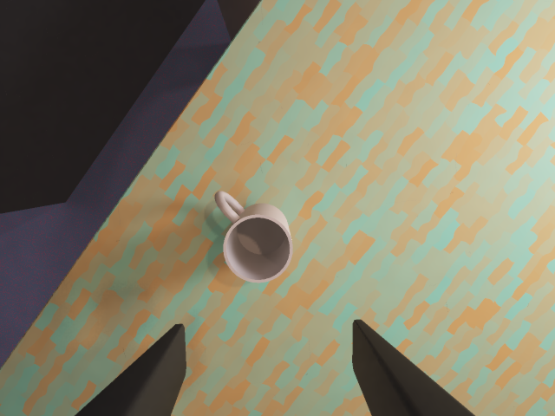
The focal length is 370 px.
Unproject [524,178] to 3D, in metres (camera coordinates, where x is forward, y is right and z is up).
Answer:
(0.476, 0.315, 0.037)

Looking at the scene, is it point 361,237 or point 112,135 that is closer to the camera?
point 361,237

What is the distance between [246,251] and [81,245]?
3.392ft

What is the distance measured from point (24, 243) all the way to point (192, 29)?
919 millimetres

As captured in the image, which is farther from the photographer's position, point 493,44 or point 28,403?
point 28,403

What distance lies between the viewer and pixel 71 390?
503 millimetres

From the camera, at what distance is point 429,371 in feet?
1.654

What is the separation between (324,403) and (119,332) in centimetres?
29.2

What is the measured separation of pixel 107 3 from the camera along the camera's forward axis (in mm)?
800

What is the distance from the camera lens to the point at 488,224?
482 mm

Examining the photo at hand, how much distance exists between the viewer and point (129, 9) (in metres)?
0.878

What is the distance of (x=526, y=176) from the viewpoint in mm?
476

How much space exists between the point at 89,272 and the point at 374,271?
370 millimetres

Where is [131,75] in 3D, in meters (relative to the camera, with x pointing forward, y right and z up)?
(1.092, -0.428, 0.387)

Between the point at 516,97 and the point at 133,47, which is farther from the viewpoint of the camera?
the point at 133,47

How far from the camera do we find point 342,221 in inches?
18.91

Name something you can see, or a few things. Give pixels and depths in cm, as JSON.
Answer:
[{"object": "mug", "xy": [255, 239], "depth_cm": 47.8}]

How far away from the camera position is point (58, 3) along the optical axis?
2.238 feet
